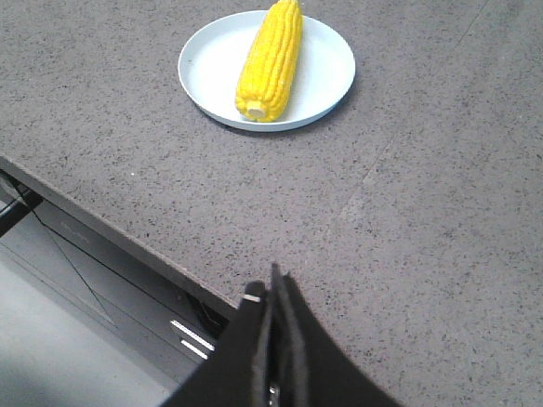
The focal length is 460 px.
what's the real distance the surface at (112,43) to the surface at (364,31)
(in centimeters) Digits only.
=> 29.3
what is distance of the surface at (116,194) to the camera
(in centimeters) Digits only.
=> 39.8
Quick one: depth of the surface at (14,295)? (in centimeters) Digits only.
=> 126.2
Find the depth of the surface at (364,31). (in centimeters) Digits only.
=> 54.0
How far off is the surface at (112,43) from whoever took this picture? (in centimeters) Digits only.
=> 52.1
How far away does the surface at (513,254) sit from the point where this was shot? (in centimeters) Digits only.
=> 37.0
